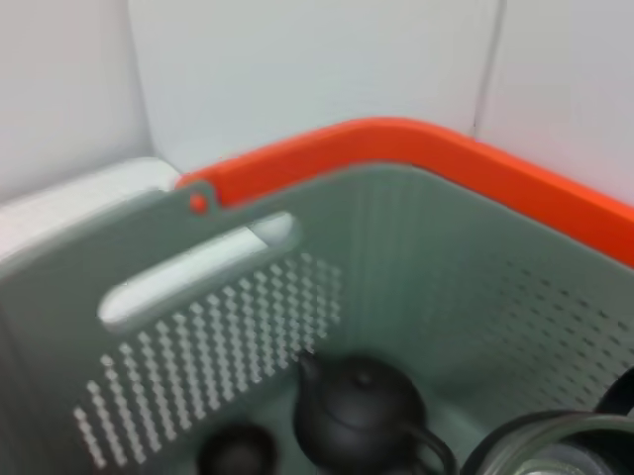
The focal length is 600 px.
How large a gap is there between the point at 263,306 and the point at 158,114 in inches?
13.77

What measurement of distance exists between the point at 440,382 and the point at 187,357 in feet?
0.560

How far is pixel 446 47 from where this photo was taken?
12.53 inches

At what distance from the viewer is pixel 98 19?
1.861 ft

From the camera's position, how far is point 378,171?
0.330 m

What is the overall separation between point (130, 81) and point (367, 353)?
385 millimetres

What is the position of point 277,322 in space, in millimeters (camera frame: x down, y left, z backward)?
(50, 28, -365)

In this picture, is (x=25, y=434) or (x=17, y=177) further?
(x=17, y=177)

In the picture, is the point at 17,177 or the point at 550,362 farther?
the point at 17,177

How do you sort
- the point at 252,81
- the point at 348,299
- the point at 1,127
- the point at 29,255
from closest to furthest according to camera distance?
the point at 29,255, the point at 348,299, the point at 252,81, the point at 1,127

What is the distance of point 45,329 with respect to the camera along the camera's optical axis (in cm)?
25.2

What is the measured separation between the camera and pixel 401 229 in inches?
13.69

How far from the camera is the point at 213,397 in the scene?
0.362 metres

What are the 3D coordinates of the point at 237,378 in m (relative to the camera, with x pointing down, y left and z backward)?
(0.085, 0.053, -0.369)

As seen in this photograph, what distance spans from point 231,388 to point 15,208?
0.344 meters

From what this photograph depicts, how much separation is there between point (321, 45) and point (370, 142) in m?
0.104

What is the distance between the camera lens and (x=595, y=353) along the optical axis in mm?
298

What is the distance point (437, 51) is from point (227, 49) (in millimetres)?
212

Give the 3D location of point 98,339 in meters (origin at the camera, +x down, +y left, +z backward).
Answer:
(0.047, 0.104, -0.281)

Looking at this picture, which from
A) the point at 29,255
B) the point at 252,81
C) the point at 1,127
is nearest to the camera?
the point at 29,255

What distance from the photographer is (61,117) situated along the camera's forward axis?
1.955 ft

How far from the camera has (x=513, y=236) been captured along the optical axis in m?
0.303

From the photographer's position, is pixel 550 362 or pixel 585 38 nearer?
pixel 585 38
